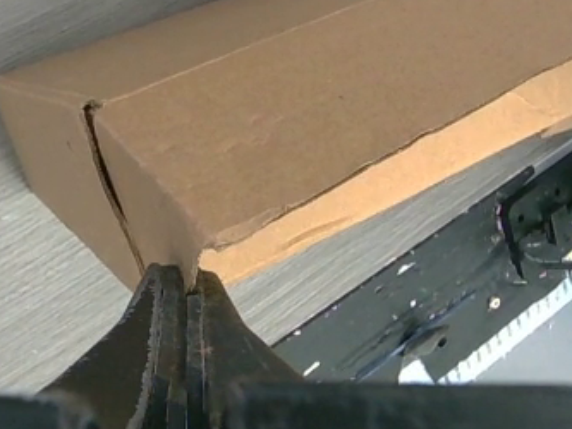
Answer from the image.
Q1. Would you say the spot at column 507, row 247 lies more than 300 mm from where the camera is? Reply YES or NO.
A1. YES.

Q2. Give me the depth of the spot at column 237, row 95. (Unit: millimeters)
A2. Approximately 167 mm.

Q3. depth from camera for the spot at column 498, row 35
(Unit: millimeters)
A3. Approximately 193 mm.

Q4. Determine the distance from the spot at column 454, row 90 to the spot at column 507, row 247. (Unit: millimeters)
A4. Approximately 373 mm.

